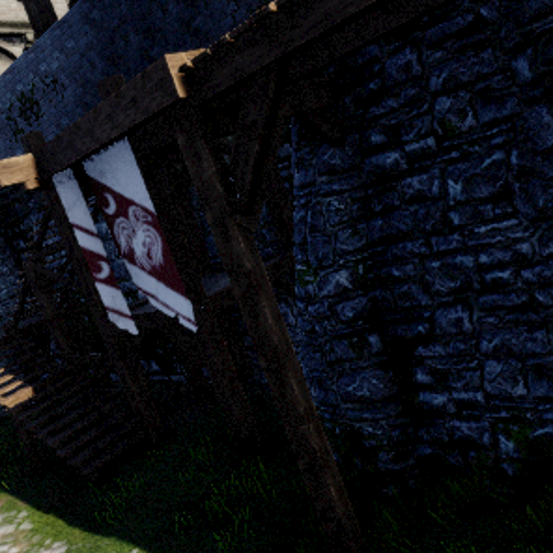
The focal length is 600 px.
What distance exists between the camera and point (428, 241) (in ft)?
23.9

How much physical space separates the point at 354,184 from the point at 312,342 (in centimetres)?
229

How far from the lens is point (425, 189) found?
717 cm

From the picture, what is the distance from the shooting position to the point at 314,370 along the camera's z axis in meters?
8.63

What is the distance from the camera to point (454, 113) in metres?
6.76

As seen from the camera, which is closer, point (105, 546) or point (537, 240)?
point (537, 240)

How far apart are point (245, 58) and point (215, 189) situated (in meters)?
1.46

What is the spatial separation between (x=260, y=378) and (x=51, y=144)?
908 centimetres

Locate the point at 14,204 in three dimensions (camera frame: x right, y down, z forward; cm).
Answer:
(-906, -248, 2051)

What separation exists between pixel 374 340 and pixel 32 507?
8.33 meters

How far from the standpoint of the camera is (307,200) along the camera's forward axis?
26.6 feet

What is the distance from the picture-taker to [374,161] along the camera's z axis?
24.8ft

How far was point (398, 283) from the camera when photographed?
7.69 meters

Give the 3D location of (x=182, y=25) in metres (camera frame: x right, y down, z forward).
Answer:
(-1.96, -5.22, 12.39)

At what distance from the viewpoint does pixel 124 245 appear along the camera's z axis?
848 cm

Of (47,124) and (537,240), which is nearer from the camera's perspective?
(537,240)

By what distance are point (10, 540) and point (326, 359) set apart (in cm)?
714

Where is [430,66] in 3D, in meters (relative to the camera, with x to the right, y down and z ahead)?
(1.75, -2.39, 6.82)

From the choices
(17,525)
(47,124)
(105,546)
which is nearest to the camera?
(105,546)

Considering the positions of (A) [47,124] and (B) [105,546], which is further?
(A) [47,124]

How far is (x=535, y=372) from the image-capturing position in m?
6.65

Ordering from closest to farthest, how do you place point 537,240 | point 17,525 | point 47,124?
point 537,240, point 17,525, point 47,124

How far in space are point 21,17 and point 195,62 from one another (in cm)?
2265
